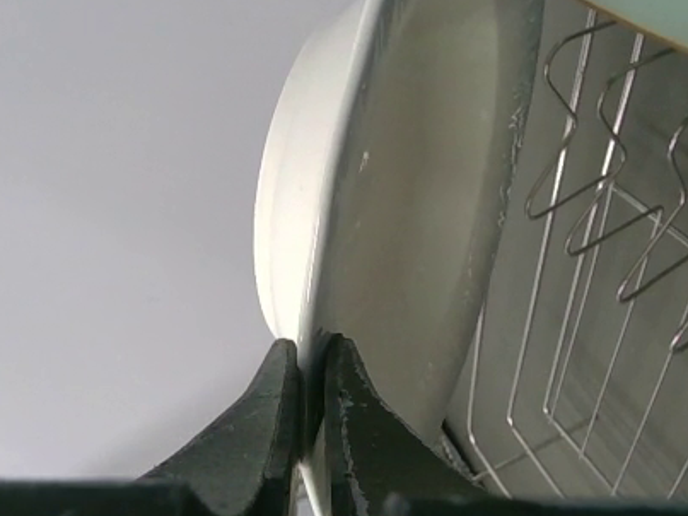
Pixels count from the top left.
farther from viewpoint the point at [419, 28] vs the point at [514, 181]: point at [514, 181]
camera depth of the point at [168, 212] (cm): 54
front-most of the point at [188, 310], the point at [267, 388]: point at [267, 388]
direct distance the point at [419, 28]–the point at [19, 105] (cm): 34
the point at [168, 212] to the point at [188, 310] dist (cm): 12
camera range to the point at [9, 29] (cm): 40
the point at [19, 105] camera depth (cm): 43
